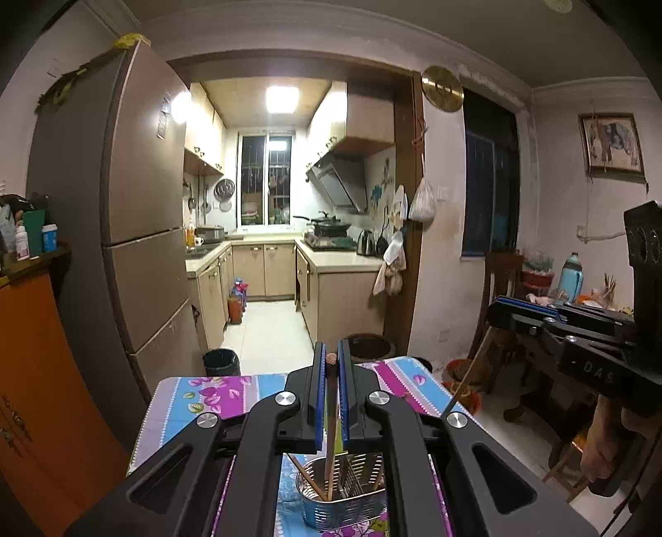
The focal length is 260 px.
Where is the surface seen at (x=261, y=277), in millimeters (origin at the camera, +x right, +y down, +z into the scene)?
(-843, -49, 3071)

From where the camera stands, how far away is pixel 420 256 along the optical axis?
58.49 inches

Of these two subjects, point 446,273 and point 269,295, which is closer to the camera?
point 446,273

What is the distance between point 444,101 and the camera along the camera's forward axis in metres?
1.238

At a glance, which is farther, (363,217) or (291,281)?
(291,281)

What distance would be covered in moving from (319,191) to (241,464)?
344.7cm

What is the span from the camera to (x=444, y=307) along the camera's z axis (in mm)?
1664

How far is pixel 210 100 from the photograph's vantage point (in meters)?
1.859

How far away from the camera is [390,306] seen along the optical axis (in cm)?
181.7

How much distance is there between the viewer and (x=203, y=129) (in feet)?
5.919

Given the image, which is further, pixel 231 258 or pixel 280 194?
pixel 280 194

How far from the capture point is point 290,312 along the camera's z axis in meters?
2.882

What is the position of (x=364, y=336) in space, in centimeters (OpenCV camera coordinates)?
(24.9, 40.1, 180.2)

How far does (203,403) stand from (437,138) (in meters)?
1.741

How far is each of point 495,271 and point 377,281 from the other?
96.0 centimetres

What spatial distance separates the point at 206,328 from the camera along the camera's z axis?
165.5 centimetres

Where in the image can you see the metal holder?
[344, 496]

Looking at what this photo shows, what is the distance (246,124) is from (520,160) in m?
3.195
